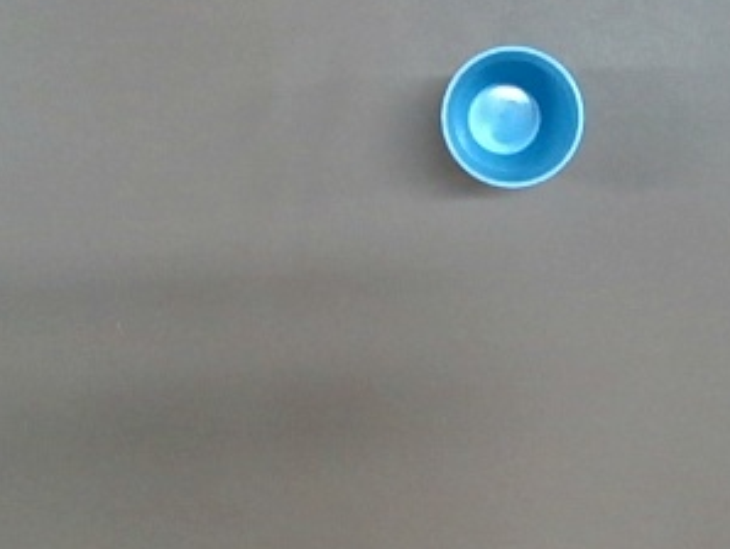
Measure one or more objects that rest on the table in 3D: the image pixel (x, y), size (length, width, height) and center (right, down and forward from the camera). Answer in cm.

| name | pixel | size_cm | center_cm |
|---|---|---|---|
| blue cup | [513, 116] | [8.7, 8.3, 4.6] | [9.2, -10.0, 60.0] |

